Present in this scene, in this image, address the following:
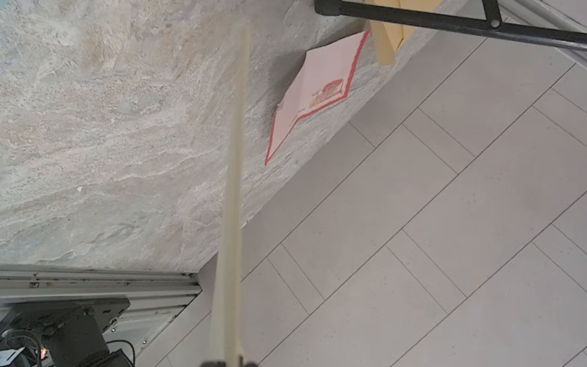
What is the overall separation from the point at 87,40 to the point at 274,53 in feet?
0.687

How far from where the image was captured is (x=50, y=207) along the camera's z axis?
368mm

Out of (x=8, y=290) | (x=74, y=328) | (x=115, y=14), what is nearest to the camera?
(x=115, y=14)

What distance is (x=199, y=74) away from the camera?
1.239 feet

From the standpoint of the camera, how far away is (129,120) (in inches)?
14.12

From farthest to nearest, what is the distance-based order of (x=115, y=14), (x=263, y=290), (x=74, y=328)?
(x=263, y=290)
(x=74, y=328)
(x=115, y=14)

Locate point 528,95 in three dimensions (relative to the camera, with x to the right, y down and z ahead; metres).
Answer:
(0.365, -0.134, 0.719)

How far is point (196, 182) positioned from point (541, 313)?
1.710 feet

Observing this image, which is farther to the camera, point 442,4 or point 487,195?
point 487,195

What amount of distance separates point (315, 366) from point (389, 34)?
20.02 inches

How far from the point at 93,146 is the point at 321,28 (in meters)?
0.271

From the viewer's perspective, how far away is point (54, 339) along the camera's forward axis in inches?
19.19

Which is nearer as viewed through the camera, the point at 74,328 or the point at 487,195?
the point at 74,328

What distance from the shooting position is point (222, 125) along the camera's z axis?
471mm

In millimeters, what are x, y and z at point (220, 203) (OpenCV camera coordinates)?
(-111, 26, 616)

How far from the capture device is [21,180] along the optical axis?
0.321 m

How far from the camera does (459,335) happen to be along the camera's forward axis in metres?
0.698

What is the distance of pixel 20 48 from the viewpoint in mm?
241

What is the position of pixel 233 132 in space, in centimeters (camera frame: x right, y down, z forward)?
(-7.1, -5.5, 47.2)

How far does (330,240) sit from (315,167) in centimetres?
12.5

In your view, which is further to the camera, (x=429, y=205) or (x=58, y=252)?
(x=429, y=205)

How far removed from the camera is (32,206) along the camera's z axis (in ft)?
1.148

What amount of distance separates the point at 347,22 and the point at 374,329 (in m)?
0.465
